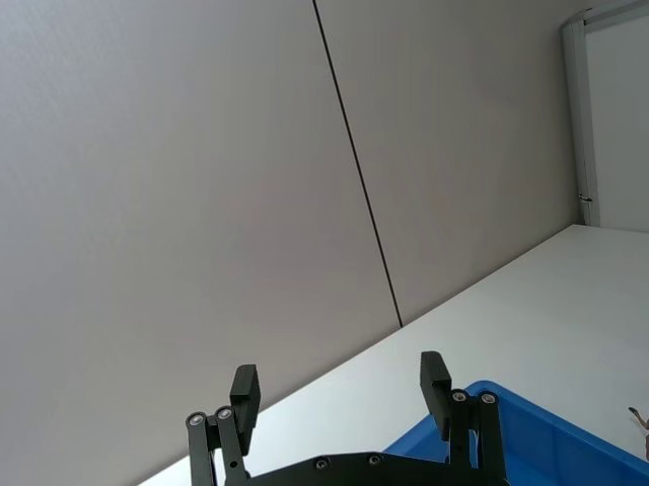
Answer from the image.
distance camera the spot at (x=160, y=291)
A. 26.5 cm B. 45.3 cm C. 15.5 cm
B.
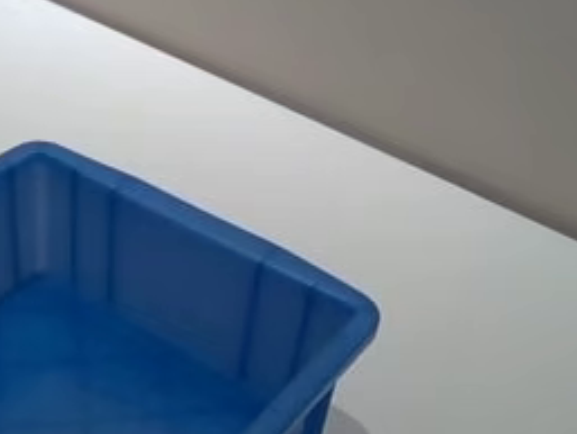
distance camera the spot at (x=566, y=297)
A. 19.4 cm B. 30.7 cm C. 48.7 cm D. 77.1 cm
C.
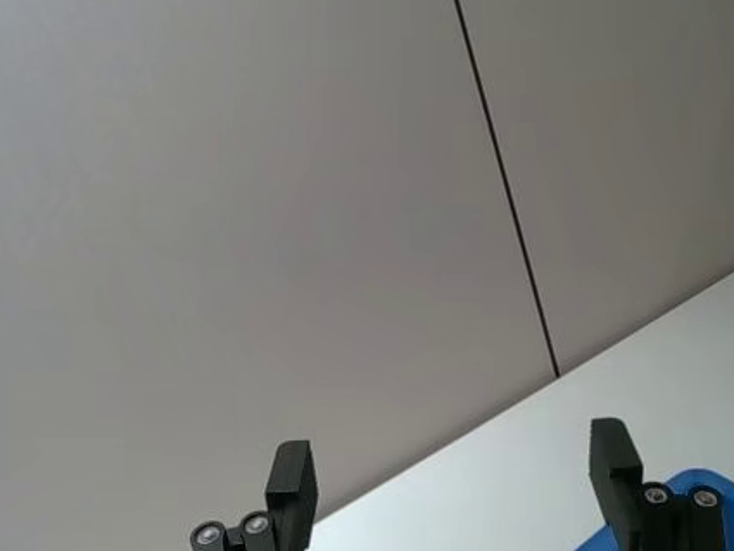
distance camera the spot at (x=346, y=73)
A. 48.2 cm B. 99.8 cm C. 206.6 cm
A.
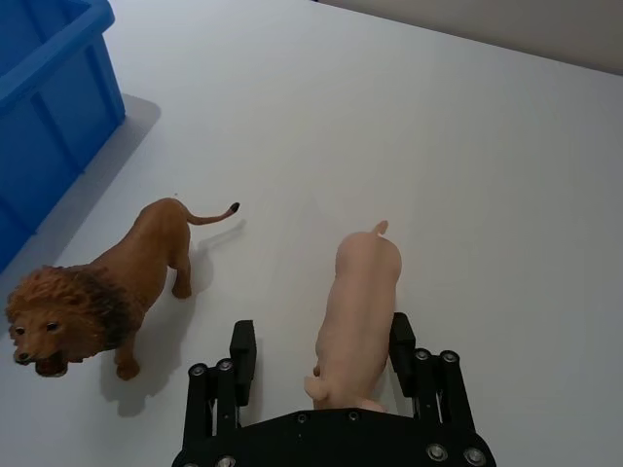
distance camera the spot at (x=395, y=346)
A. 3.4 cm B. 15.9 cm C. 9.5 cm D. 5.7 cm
B.
